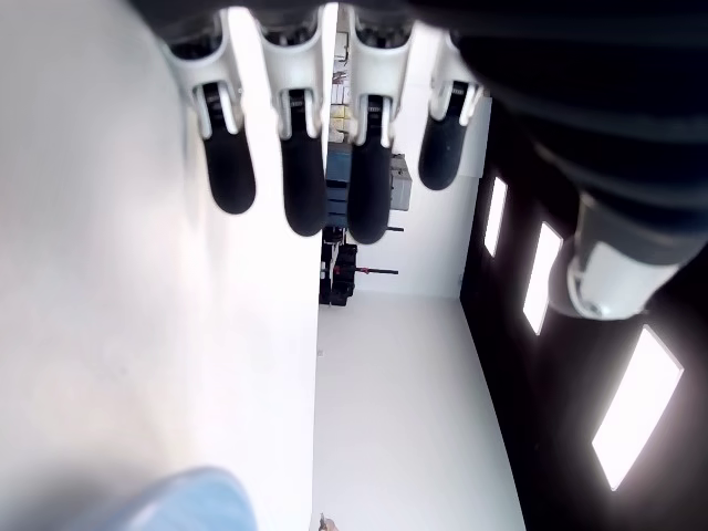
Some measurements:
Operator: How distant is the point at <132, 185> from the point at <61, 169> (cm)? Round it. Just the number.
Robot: 3
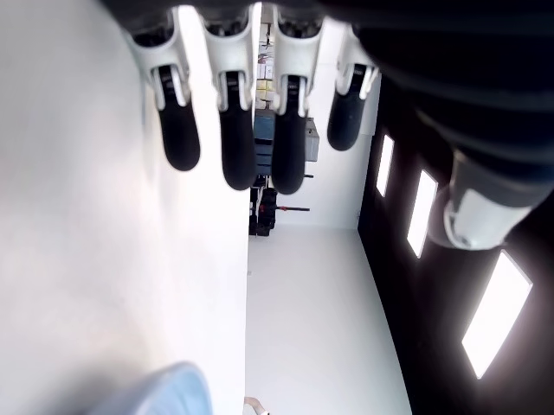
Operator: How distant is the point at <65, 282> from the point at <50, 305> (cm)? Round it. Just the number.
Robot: 1
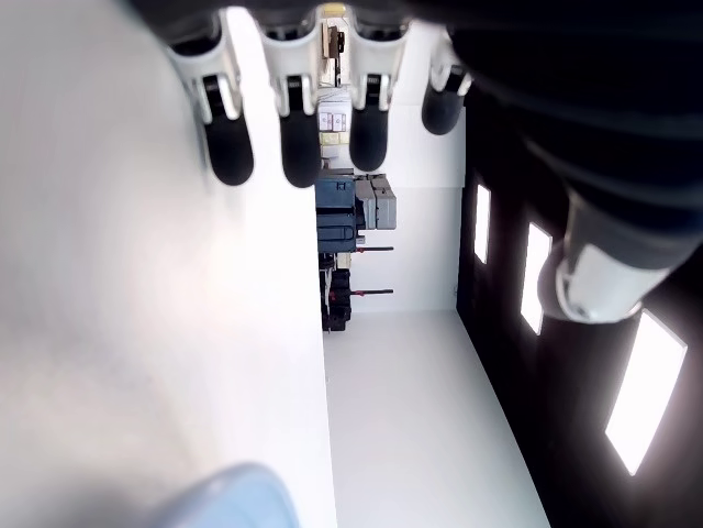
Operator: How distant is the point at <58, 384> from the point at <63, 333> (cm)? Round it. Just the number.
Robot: 1
